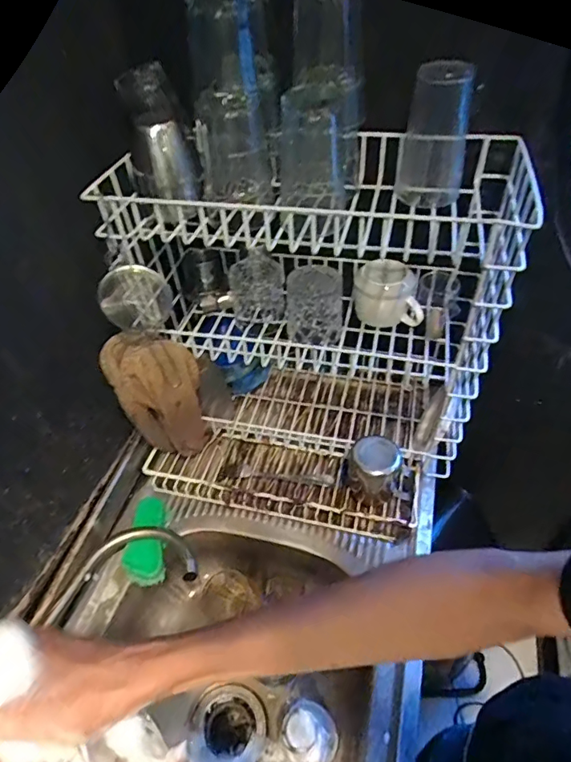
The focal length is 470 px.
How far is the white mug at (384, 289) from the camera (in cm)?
71.5
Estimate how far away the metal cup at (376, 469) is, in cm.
72.9
